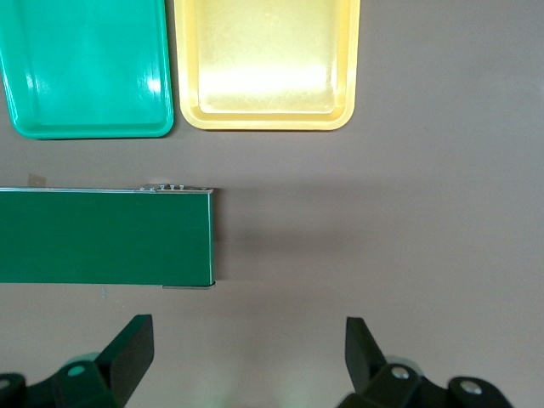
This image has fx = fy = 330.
Prompt: If you stretched a string from the point at (350, 323) straight to the point at (478, 100), how long would it be?
A. 25.8 centimeters B. 53.1 centimeters C. 18.0 centimeters D. 37.0 centimeters
Response: B

Prompt: How far away does the point at (377, 290) sit from the point where this was shot?
A. 40.6 centimeters B. 59.6 centimeters C. 27.6 centimeters
Response: B

Prompt: Give me the range from the camera to the point at (184, 280).
A. 24.7 centimeters B. 51.7 centimeters C. 108.1 centimeters
Response: B

Prompt: The point at (178, 238) is how far from the camera?
A. 100.4 centimeters B. 25.3 centimeters C. 12.7 centimeters D. 50.4 centimeters
Response: D

